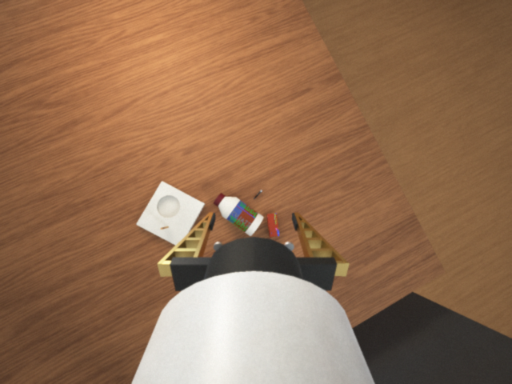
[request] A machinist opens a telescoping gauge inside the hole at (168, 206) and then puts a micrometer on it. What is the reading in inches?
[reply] 2 inches.
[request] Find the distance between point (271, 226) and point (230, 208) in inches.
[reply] 4 inches.
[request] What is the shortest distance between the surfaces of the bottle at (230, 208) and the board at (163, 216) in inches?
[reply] 1 inch.
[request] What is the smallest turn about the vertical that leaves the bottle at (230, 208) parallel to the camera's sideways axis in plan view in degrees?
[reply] 35°.
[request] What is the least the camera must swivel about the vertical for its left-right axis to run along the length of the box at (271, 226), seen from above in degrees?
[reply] 83°.
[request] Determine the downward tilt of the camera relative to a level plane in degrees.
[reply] 83°.
